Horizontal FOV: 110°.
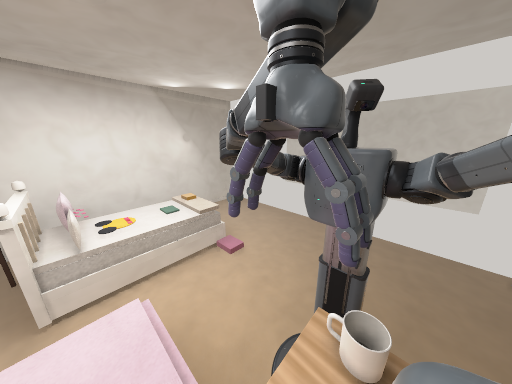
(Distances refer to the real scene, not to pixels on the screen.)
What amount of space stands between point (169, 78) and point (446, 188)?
380.6cm

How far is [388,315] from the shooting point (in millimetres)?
1782

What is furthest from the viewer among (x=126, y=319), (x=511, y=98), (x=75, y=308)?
(x=511, y=98)

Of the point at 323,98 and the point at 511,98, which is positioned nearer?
the point at 323,98

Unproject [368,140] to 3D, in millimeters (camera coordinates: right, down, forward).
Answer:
(3347, -1532, 5362)

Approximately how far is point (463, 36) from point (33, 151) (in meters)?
5.525

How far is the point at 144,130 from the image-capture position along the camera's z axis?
11.686 feet

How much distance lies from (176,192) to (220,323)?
3.226 metres

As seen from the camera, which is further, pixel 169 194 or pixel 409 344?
pixel 169 194

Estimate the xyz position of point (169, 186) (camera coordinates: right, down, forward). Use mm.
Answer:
(-1976, -126, 4117)

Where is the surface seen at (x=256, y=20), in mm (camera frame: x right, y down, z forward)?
(4, -1530, 1608)

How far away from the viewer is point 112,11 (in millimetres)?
1488

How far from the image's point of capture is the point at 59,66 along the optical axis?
101.19 inches

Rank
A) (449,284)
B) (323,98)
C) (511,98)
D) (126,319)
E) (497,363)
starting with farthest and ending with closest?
1. (511,98)
2. (449,284)
3. (497,363)
4. (126,319)
5. (323,98)

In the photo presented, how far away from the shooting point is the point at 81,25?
65.58 inches

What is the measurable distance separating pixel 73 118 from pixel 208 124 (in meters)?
2.450

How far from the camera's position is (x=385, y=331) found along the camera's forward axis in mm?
389

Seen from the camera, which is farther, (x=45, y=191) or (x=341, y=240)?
(x=45, y=191)

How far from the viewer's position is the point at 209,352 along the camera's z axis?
147.7 cm

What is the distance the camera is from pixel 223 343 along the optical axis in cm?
154.2

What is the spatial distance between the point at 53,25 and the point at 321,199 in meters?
2.809

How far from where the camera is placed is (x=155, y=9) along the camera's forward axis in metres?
1.468

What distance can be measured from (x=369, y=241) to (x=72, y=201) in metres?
4.241
